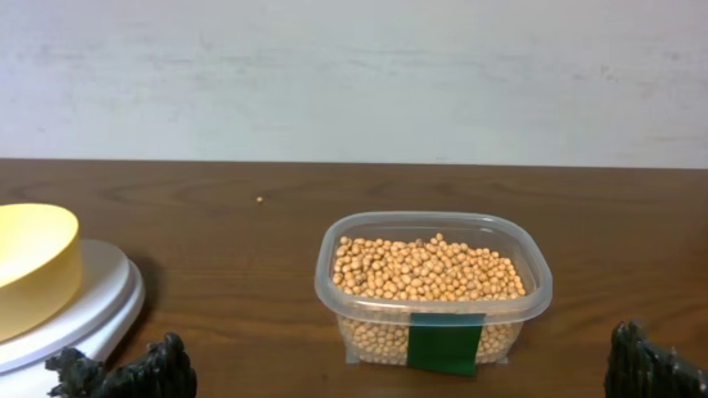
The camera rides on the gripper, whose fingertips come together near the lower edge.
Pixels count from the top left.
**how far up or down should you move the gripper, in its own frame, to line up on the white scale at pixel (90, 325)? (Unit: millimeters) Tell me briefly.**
It's 105mm down.

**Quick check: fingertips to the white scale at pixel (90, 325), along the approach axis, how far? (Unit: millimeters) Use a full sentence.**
The approach-axis offset between the TCP and the white scale at pixel (90, 325) is 154mm.

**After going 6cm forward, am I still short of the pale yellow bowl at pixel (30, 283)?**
yep

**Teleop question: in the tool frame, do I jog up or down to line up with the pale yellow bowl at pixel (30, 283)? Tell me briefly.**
You'd move down.

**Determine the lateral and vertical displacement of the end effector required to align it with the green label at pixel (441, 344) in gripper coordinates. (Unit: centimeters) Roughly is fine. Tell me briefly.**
It's 3cm right and 11cm down.

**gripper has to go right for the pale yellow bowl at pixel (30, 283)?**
nope

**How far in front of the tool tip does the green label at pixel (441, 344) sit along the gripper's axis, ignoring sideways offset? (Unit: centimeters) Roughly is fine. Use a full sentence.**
In the gripper's forward direction, the gap from the tips to the green label at pixel (441, 344) measures 14cm.

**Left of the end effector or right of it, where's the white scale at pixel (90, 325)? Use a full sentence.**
Measured against the claw, the white scale at pixel (90, 325) lies left.

